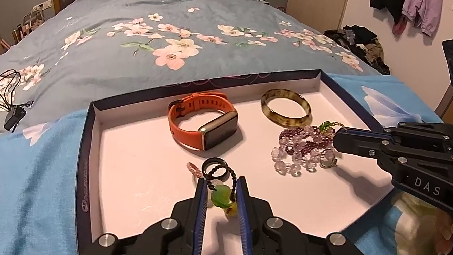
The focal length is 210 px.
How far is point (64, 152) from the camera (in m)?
0.165
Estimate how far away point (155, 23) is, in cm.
64.6
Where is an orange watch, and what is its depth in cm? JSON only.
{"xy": [213, 133], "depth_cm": 17.8}
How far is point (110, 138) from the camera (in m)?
0.188
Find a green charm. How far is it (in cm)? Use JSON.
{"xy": [221, 195], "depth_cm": 12.3}
